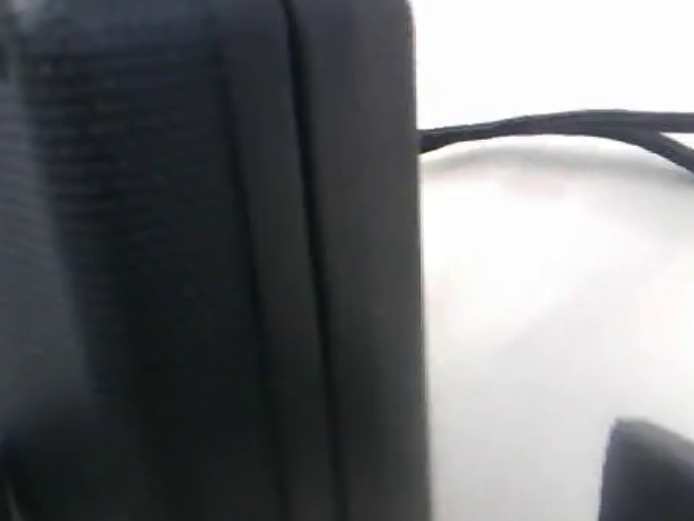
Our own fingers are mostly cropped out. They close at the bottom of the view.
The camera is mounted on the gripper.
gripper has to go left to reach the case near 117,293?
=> yes
